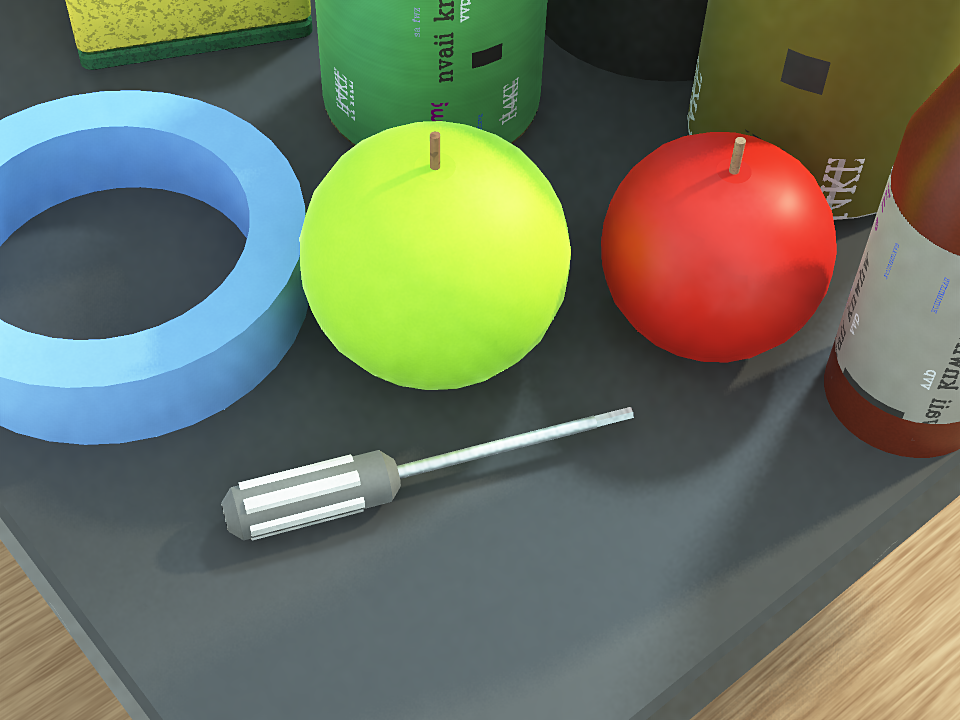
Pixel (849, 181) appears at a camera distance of 16.2 inches.
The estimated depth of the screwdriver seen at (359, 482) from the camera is 14.1 inches.
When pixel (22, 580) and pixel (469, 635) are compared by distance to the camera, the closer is pixel (469, 635).
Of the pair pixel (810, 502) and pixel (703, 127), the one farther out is pixel (703, 127).
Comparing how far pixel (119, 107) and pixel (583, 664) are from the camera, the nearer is pixel (583, 664).
